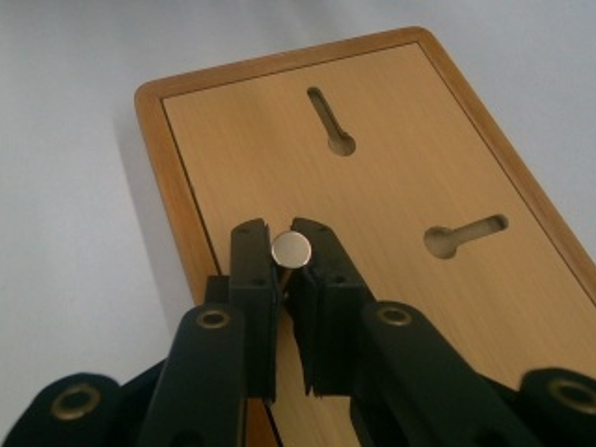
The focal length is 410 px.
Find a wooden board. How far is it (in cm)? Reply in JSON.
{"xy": [516, 298], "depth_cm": 12.3}
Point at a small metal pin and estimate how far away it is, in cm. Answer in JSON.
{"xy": [291, 250], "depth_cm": 8.4}
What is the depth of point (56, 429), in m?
0.05
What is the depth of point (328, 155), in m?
0.14
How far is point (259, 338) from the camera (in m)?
0.07
